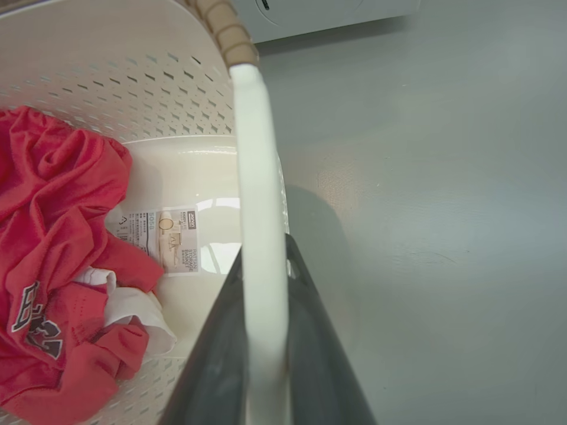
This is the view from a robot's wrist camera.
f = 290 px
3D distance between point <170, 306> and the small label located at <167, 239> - 5.3 centimeters.
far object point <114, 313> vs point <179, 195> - Point <179, 195>.
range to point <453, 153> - 24.6 centimeters.
